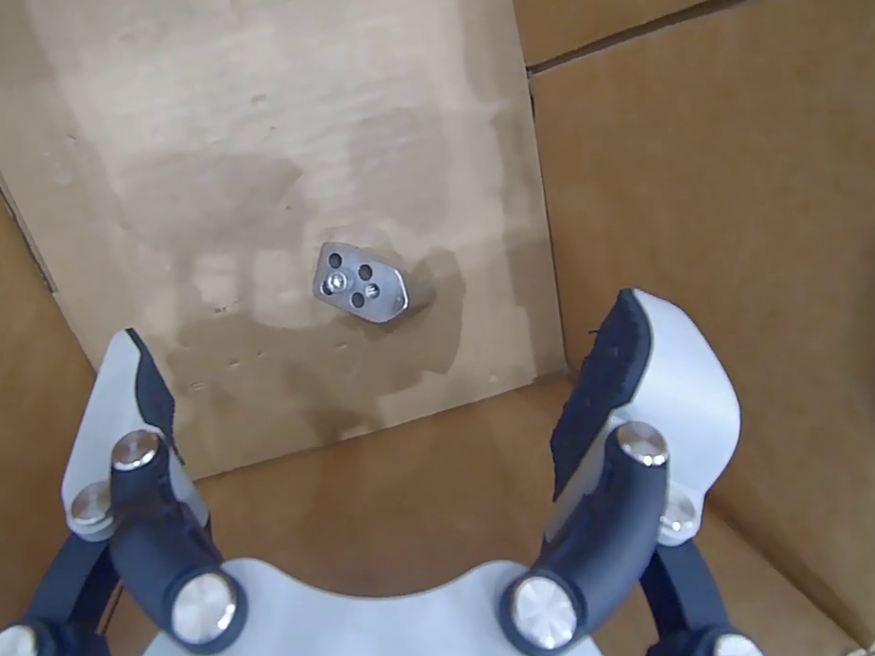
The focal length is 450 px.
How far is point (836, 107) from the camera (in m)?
0.07
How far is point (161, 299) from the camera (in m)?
0.19
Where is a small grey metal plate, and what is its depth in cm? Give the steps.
Position in the image: (360, 283)
Opposite edges: (316, 264), (411, 305)
Size in pixels = √((411 - 316)² + (305 - 264)²) = 103 px
Actual size ≈ 4.4 cm
Distance from the camera = focal length · actual size / size in pixels = 450 · 4.4 / 103 = 19.2 cm
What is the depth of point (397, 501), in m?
0.19
